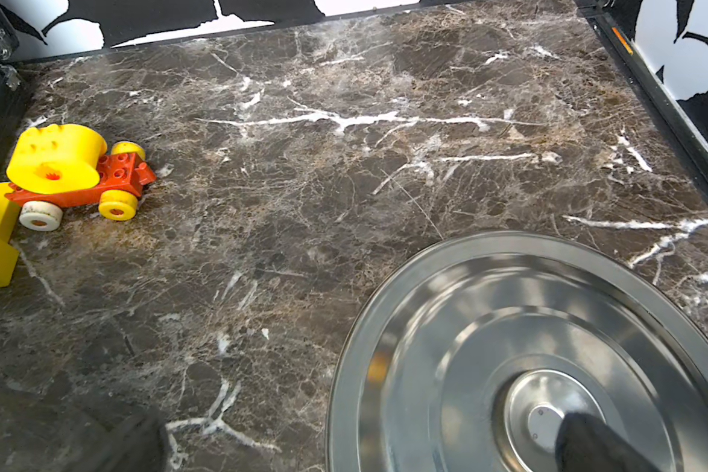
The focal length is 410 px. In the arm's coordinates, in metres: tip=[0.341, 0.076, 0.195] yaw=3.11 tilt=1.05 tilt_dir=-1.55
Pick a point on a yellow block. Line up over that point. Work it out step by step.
Yellow block: at (54, 159)
Going straight down, the gripper lands at: (381, 463)
Gap right in the image: about -0.238 m
Gap up in the image: about 0.176 m
Image right, in the arm's axes = (cos(yaw), sin(yaw)) = (cos(3.11), sin(3.11)) = (-1.000, 0.032)
Image up, in the arm's axes = (-sin(yaw), cos(yaw)) = (-0.032, -1.000)
Move = gap right * image right + gap up * image up = -0.238 * (-1.000, 0.032) + 0.176 * (-0.032, -1.000) = (0.232, -0.184) m
Target = tip + move = (0.341, 0.076) + (0.232, -0.184) = (0.573, -0.108) m
Distance to move = sqrt(0.232^2 + (-0.184)^2) = 0.296 m
Lined up before moving (within 0.02 m)? 0.296 >= 0.02, so no
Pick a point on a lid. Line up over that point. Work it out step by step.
Lid: at (512, 329)
Going straight down, the gripper lands at: (381, 463)
Gap right in the image: about 0.089 m
Gap up in the image: about 0.071 m
Image right, in the arm's axes = (cos(yaw), sin(yaw)) = (cos(3.11), sin(3.11)) = (-1.000, 0.032)
Image up, in the arm's axes = (-sin(yaw), cos(yaw)) = (-0.032, -1.000)
Move = gap right * image right + gap up * image up = 0.089 * (-1.000, 0.032) + 0.071 * (-0.032, -1.000) = (-0.091, -0.068) m
Target = tip + move = (0.341, 0.076) + (-0.091, -0.068) = (0.250, 0.008) m
Distance to move = sqrt((-0.091)^2 + (-0.068)^2) = 0.114 m
Lined up before moving (within 0.02 m)? 0.114 >= 0.02, so no
